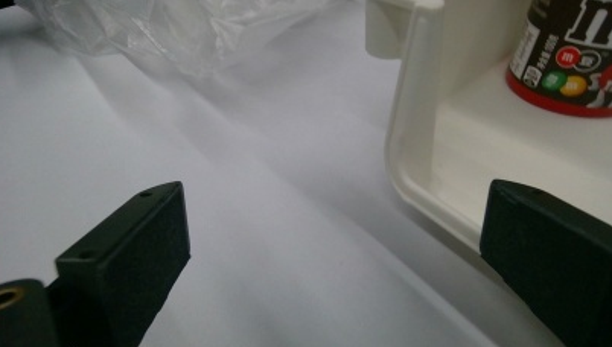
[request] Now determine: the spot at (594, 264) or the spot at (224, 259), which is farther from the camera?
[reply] spot at (224, 259)
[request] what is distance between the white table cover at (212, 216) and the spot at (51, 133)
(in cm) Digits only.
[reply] 14.2
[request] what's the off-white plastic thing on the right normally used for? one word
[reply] Storage
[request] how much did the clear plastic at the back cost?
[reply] Can't tell its price from the photo.
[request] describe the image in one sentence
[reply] A gripper's two black fingers are over a white-covered surface, with crumpled clear plastic at the back and an off-white plastic tray or bin on the right holding a dark container with a red base.
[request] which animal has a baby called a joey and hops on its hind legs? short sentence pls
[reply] That's a kangaroo.
